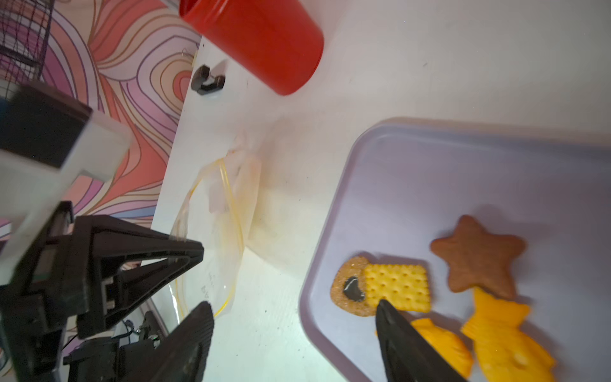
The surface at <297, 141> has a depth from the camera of 12.3 inches.
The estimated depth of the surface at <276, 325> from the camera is 10.7 inches.
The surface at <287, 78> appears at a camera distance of 12.0 inches.
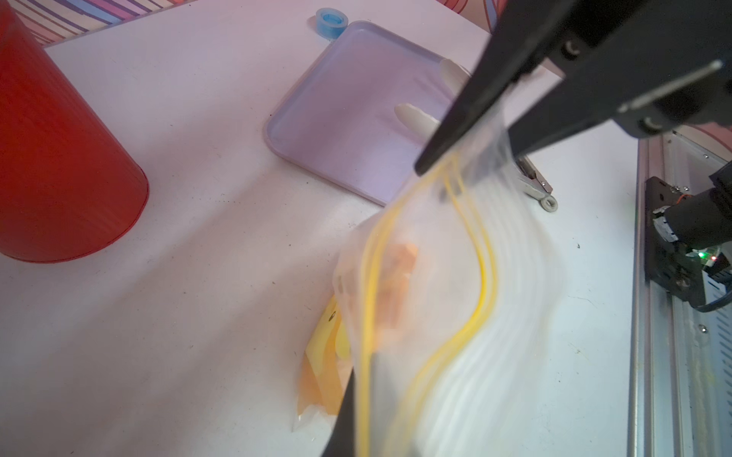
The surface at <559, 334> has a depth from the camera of 10.5 inches.
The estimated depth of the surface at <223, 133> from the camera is 11.2 inches.
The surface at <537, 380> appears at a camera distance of 9.4 inches.
